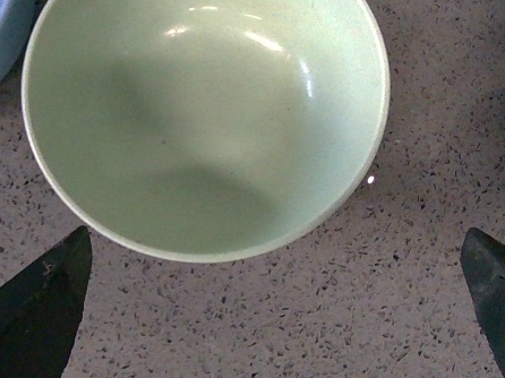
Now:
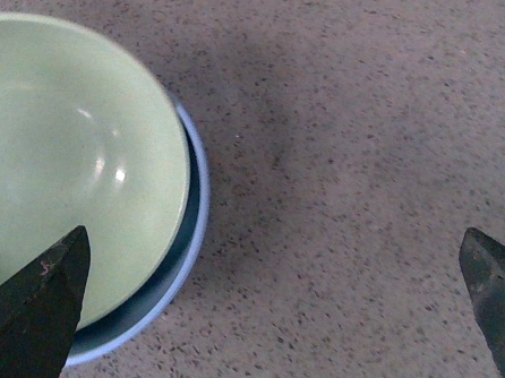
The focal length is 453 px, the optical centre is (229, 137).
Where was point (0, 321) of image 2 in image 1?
on the gripper
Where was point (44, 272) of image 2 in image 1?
on the gripper
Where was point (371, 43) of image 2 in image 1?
out of view
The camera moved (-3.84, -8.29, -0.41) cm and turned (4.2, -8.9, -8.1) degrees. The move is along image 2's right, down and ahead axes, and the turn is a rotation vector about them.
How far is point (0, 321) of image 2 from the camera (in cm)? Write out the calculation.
Same point in image 1: it moves with the camera, so can't triangulate
Depth ≈ 6.9 cm
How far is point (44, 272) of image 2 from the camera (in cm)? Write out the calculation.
Same point in image 1: it moves with the camera, so can't triangulate
Depth ≈ 8.2 cm
